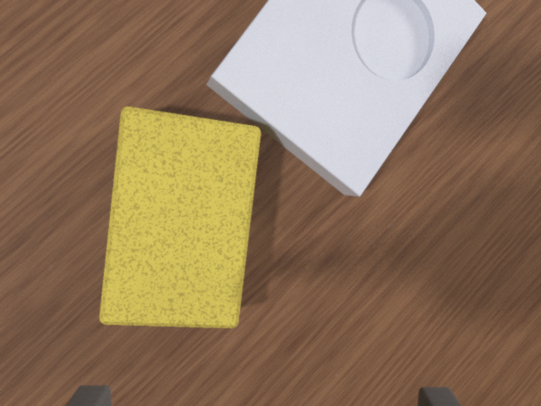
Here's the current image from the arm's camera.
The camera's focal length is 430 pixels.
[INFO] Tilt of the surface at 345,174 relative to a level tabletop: 0°
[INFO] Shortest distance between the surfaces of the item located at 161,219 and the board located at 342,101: 0.006 meters
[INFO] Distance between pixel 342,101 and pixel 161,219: 0.102 meters
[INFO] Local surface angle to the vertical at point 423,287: 90°
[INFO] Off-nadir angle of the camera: 15°
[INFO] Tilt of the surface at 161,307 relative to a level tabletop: 0°
